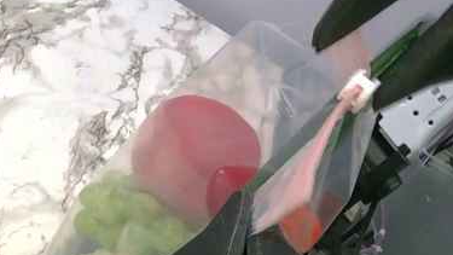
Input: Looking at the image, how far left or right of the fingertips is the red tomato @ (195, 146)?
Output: 0.036m left.
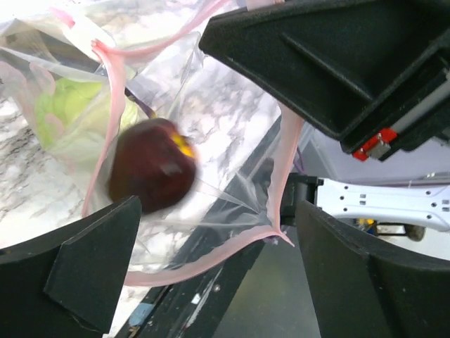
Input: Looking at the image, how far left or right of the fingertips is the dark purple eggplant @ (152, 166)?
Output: 0.046m left.
